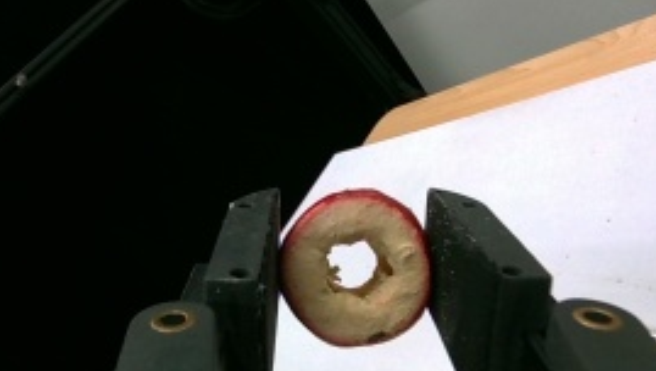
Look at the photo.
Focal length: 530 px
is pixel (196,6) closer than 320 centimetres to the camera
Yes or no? yes
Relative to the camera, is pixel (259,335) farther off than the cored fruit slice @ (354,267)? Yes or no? no
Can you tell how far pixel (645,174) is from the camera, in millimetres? approximately 285 millimetres
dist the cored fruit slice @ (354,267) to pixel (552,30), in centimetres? approximately 135.8 centimetres
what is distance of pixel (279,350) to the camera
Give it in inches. approximately 16.3 inches
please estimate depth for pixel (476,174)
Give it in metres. approximately 0.399 metres
